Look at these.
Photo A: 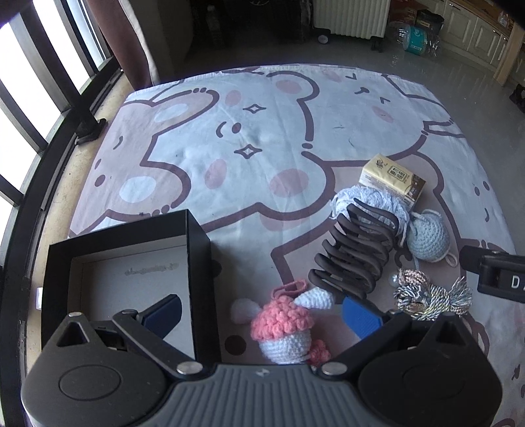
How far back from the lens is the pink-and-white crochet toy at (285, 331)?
7.3 inches
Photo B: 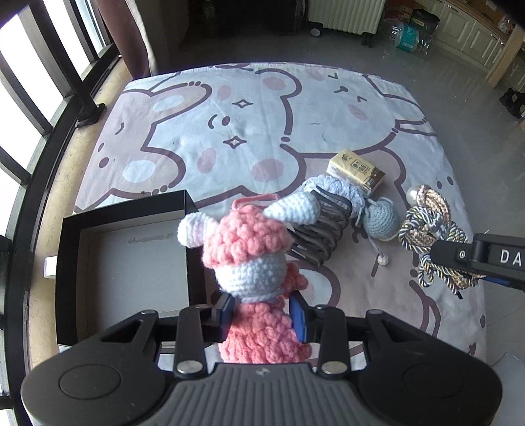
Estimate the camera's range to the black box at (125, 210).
10.8 inches
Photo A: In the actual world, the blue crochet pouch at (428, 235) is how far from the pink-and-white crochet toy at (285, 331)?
6.4 inches
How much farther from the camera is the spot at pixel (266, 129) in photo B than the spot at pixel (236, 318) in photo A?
6.2 inches
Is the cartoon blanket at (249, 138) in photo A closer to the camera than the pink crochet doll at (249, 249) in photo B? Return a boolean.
False
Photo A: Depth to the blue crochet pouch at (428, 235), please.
7.8 inches
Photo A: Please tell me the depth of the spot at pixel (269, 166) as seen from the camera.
11.2 inches
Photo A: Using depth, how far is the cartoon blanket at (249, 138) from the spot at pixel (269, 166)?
2.5 inches
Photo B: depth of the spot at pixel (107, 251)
11.9 inches
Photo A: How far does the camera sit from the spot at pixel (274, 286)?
9.0 inches
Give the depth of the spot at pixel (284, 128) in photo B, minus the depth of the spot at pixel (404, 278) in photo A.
6.3 inches
